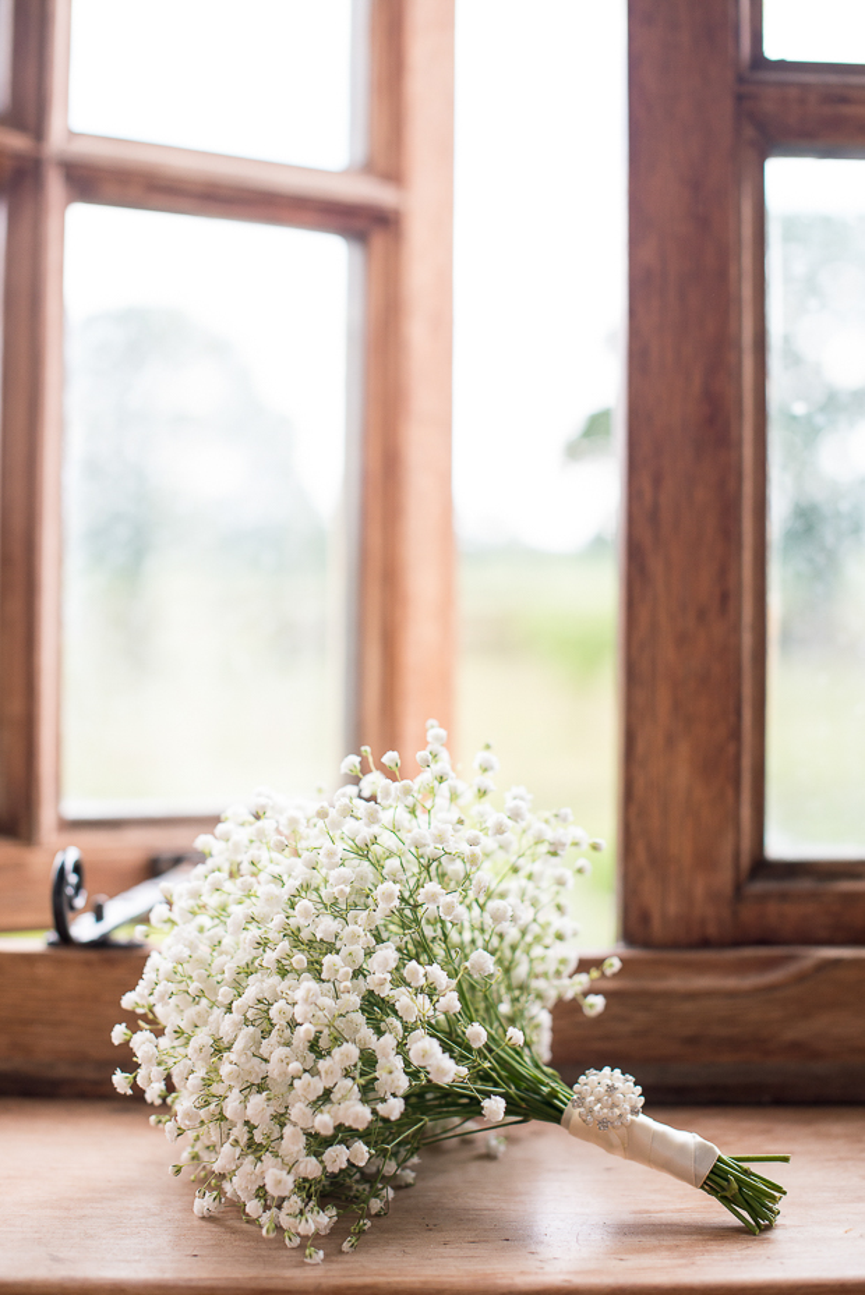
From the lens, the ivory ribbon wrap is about 574 millimetres away.
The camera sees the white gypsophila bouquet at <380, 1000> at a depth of 563 millimetres.
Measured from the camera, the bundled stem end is 571 millimetres away.
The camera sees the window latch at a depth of 717 millimetres.
